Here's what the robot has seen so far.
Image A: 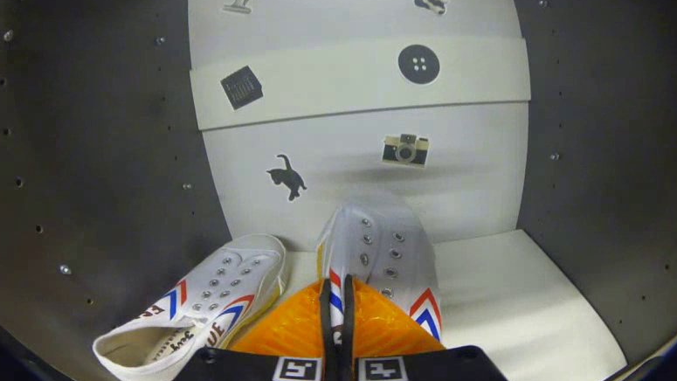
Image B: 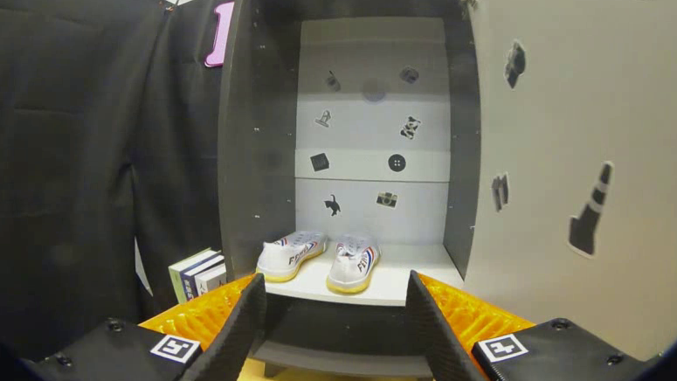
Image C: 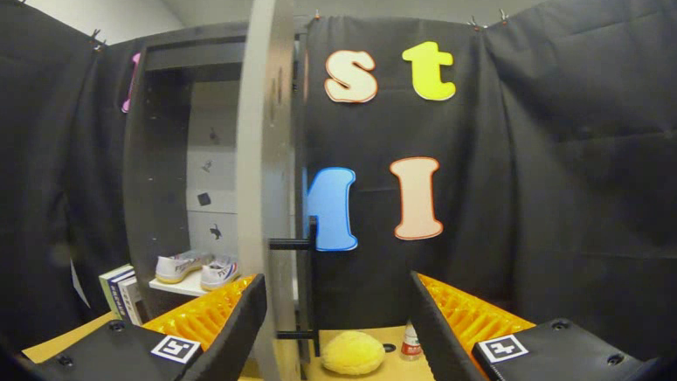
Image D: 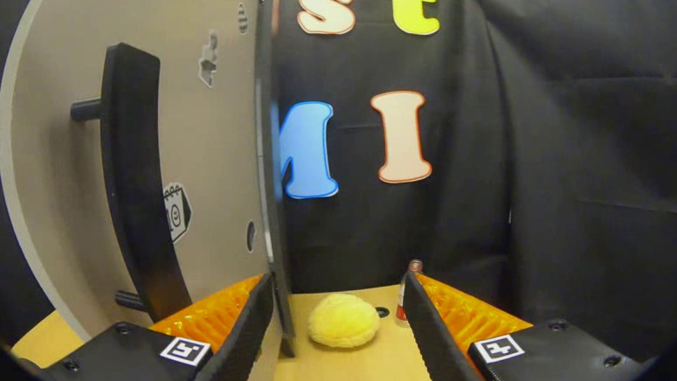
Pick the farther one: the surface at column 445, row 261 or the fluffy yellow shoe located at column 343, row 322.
That's the surface at column 445, row 261.
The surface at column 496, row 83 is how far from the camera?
Roughly 0.701 metres from the viewpoint.
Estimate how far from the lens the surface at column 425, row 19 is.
The camera is 0.679 metres from the surface at column 425, row 19.
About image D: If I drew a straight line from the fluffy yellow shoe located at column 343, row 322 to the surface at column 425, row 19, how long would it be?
Estimated: 0.932 metres.
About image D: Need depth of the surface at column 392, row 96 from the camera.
Around 0.699 metres.
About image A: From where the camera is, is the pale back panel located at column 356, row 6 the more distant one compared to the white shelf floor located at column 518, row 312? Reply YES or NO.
YES.
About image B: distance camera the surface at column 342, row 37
0.592 metres, roughly.
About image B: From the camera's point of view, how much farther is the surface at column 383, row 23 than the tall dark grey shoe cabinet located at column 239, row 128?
Roughly 0.182 metres farther from the camera.
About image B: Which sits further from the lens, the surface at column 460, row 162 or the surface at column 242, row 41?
The surface at column 460, row 162 lies farther out.
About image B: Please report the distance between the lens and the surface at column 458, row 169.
Its depth is about 0.512 metres.
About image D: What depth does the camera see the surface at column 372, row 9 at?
Approximately 0.653 metres.
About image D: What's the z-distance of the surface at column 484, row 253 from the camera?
0.773 metres or so.
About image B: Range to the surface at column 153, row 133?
I'd estimate 0.843 metres.
